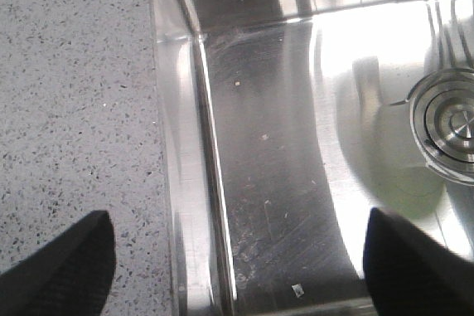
1. how much further does the gripper need to advance to be level with the round steel drain seen at (463, 115)
(Unit: m) A rough figure will do.
0.32 m
2. how far sideways is the round steel drain seen at (463, 115) from the tool tip
(Unit: m) A rough figure will do.
Right 0.25 m
